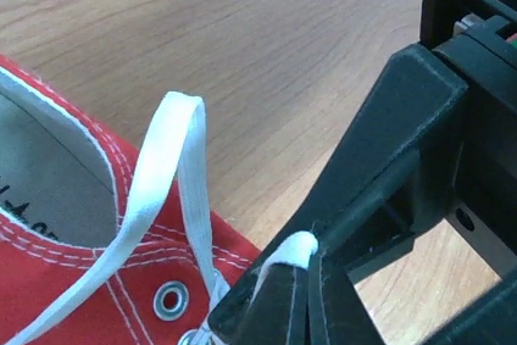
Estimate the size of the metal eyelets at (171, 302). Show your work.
Actual size ~ 1.0 cm
Endpoints: (171, 280), (171, 321)
Size in the image = 321 - 280 = 41 px
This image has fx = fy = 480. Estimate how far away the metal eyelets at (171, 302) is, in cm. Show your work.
Distance from the camera = focal length * actual size / size in the image = 480 * 1.0 / 41 = 11.7 cm
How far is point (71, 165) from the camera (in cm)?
16.7
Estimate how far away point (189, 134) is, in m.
0.124
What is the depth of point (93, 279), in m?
0.109
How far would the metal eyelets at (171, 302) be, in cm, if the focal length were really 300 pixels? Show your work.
Distance from the camera = focal length * actual size / size in the image = 300 * 1.0 / 41 = 7.3 cm
